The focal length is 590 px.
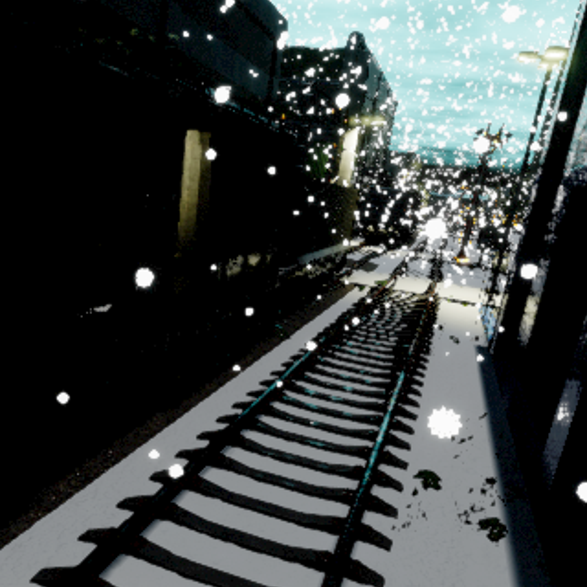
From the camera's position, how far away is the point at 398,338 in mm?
17582

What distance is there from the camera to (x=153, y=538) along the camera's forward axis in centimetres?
578

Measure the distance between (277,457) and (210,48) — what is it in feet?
57.6

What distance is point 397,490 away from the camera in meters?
7.83

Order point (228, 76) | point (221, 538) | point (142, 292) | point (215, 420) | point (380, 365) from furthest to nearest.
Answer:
point (228, 76)
point (380, 365)
point (215, 420)
point (142, 292)
point (221, 538)

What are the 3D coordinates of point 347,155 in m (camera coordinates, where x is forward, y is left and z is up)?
(52.19, -4.20, 11.13)

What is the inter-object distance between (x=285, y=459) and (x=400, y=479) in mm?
1644

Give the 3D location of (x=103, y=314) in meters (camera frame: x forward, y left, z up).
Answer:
(7.52, 2.51, -0.30)

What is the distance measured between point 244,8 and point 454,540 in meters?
21.9

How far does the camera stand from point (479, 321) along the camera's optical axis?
23034mm

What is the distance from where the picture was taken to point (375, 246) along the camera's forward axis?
5267 cm

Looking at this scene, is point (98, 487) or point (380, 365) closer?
point (98, 487)

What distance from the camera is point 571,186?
48.4ft

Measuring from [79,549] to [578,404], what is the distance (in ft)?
19.7

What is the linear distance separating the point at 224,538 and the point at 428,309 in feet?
58.8

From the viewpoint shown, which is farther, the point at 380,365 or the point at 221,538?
the point at 380,365

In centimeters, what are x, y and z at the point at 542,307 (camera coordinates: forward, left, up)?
(1493, -585, -46)

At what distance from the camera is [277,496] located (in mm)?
7188

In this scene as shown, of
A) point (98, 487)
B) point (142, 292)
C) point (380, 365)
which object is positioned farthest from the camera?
point (380, 365)

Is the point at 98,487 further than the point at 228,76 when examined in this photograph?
No

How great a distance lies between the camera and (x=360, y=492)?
7020mm

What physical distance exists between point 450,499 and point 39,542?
5.41 m

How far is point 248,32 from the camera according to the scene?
82.5 feet
